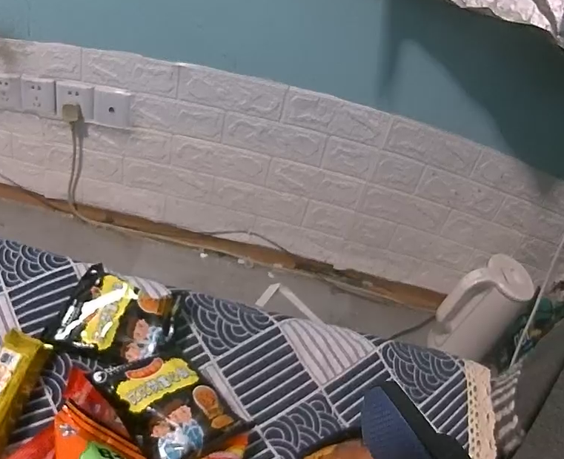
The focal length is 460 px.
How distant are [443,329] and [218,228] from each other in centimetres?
53.7

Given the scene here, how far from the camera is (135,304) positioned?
37.0cm

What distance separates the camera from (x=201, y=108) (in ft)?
2.71

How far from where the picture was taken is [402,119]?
804 millimetres

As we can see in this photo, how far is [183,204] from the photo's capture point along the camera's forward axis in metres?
0.97

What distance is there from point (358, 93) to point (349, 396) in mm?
545

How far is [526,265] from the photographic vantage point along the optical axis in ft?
3.18

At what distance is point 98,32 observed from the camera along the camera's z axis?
0.73 meters

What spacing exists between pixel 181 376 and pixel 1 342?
17.3 cm

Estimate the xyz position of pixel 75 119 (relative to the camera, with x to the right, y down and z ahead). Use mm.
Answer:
(-412, -231, 848)

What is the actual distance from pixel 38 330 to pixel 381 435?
360 millimetres

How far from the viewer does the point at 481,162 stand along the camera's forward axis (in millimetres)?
835

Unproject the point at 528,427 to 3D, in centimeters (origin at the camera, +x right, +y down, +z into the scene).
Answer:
(27.1, 19.4, 39.8)

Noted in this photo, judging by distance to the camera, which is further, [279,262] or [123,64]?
[279,262]

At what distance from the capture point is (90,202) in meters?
0.98

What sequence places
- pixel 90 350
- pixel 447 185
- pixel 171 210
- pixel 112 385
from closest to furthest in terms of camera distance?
pixel 112 385 → pixel 90 350 → pixel 447 185 → pixel 171 210

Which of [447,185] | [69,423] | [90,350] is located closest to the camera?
[69,423]

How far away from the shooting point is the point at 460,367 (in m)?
0.45

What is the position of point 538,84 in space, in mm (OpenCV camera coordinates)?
(487, -264, 720)

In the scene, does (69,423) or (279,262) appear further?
(279,262)

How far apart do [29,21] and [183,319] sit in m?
0.69

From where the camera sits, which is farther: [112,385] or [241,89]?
[241,89]

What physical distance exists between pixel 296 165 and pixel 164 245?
0.35 metres
